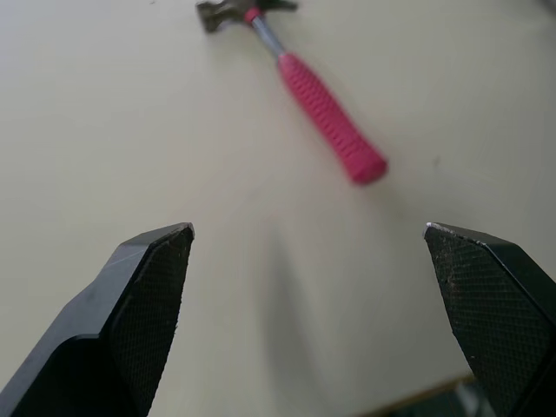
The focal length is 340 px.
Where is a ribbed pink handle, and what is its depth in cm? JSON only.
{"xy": [366, 165], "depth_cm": 16.5}
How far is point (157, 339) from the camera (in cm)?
7.3
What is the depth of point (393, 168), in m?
0.174
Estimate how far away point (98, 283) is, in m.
0.063
